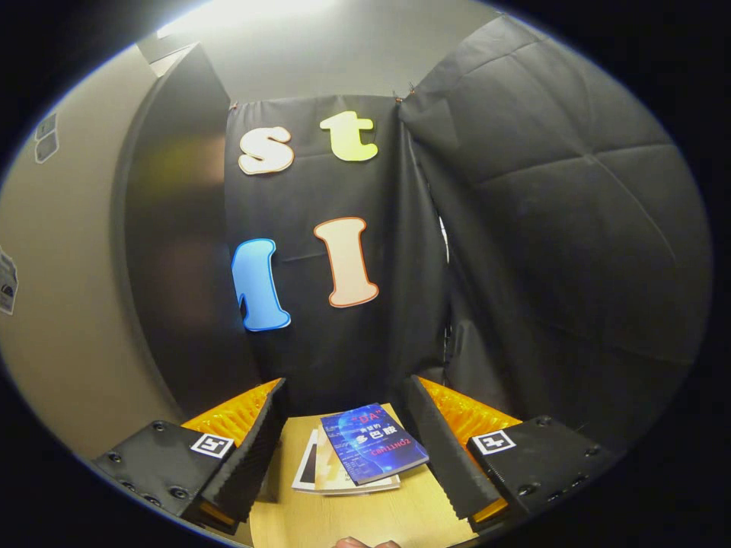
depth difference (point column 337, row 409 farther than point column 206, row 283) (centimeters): 45.9
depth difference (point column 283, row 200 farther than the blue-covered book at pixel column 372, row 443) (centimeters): 30.7
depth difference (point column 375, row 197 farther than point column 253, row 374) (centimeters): 32.7
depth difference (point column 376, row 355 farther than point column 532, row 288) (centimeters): 38.8
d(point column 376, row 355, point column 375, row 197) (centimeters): 63.2
